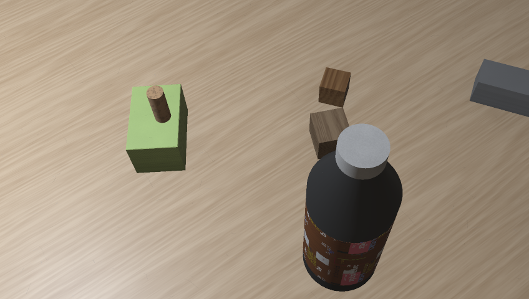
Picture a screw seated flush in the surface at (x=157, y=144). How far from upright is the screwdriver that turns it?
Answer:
~1°
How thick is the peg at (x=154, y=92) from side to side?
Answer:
~1.4 centimetres
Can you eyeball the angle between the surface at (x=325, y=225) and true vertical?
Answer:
~1°
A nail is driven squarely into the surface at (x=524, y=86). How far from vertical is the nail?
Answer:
~0°
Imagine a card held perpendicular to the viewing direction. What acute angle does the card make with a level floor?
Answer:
~32°
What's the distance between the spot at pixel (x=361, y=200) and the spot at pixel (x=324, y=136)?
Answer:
~16.5 centimetres
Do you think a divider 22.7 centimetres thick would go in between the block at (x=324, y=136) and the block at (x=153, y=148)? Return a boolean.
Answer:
false
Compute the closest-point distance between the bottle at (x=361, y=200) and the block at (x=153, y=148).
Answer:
~12.9 centimetres
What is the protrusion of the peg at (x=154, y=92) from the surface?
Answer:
~3.5 centimetres
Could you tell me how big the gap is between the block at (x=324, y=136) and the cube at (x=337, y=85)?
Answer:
~2.0 centimetres
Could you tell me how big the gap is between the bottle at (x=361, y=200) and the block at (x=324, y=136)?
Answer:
~6.3 centimetres
